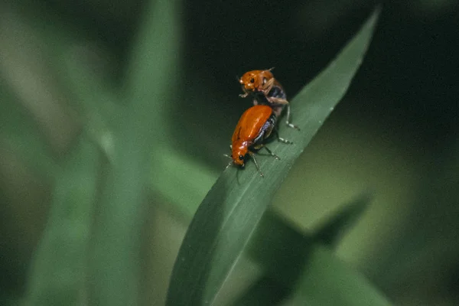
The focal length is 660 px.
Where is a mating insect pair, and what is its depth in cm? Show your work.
Position in the image: (258, 116)
Edges: (243, 167), (271, 68)
Apparent size = √((271 − 243)² + (167 − 68)²) = 103 px
Actual size ≈ 1.1 cm
Depth = focal length × actual size / apparent size = 660 × 1.1 / 103 = 7.0 cm
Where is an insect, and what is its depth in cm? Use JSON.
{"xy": [253, 135], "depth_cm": 7.1}
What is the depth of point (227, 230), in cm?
5.9
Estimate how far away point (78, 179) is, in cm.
6.8
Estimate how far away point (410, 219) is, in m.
0.09
